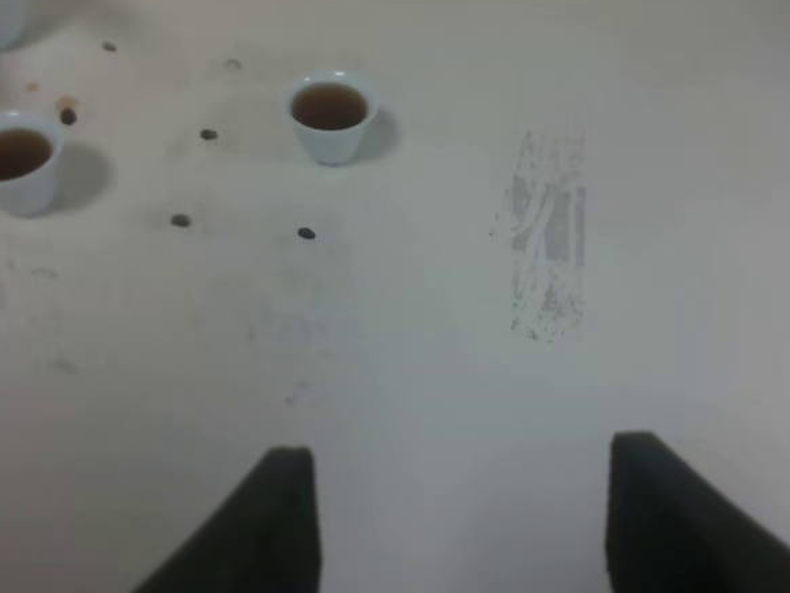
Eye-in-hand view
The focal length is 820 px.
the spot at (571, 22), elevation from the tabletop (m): 0.000
